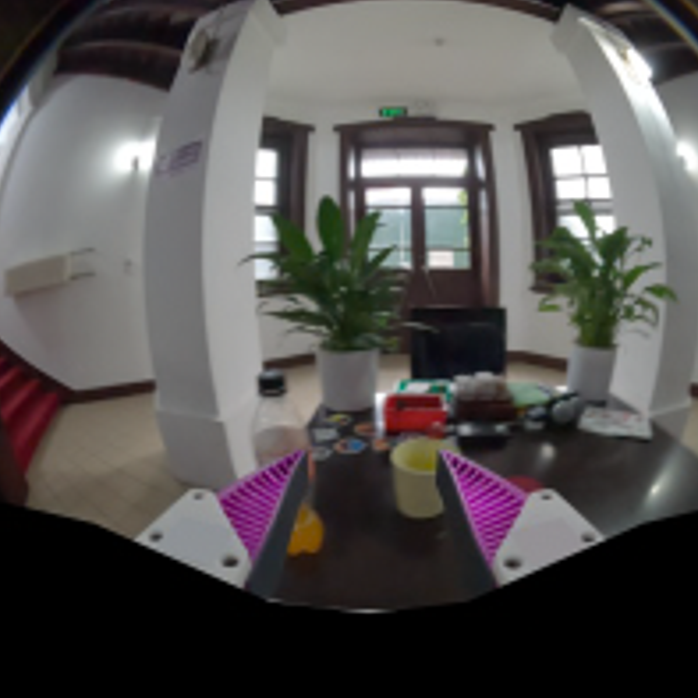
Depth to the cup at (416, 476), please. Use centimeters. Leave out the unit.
38

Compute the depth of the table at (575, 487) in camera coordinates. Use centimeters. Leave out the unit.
39

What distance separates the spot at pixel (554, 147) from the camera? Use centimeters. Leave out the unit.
241

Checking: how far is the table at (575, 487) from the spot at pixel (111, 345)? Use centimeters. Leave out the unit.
363

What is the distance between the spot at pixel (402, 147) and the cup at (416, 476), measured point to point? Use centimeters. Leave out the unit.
413

